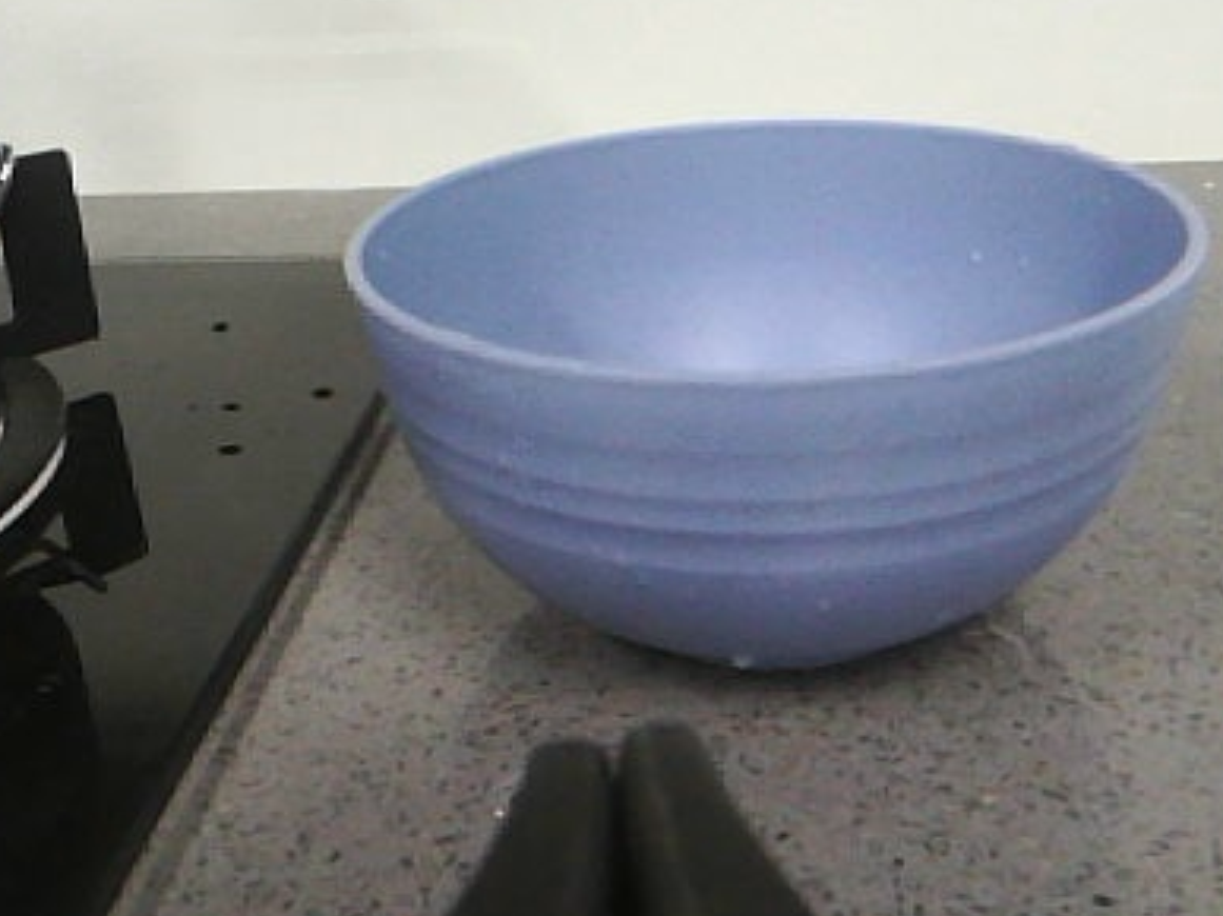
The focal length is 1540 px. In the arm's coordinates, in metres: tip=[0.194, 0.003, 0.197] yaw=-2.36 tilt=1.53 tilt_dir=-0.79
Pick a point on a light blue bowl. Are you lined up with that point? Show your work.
Light blue bowl: pixel (772, 393)
Spot straight below the gripper: below the image
Offset right in the image ≈ 0.021 m
Offset up in the image ≈ 0.099 m
Image right, in the arm's axes = (cos(yaw), sin(yaw)) = (cos(-2.36), sin(-2.36)) = (-0.710, -0.704)
Image up, in the arm's axes = (-sin(yaw), cos(yaw)) = (0.704, -0.710)
Move = offset right * image right + offset up * image up = 0.021 * (-0.710, -0.704) + 0.099 * (0.704, -0.710) = (0.055, -0.085) m
Goal = tip + move = (0.194, 0.003) + (0.055, -0.085) = (0.249, -0.082) m
Distance to move = sqrt(0.055^2 + (-0.085)^2) = 0.101 m
Lined up (within 0.02 m)? 0.101 >= 0.02, so no
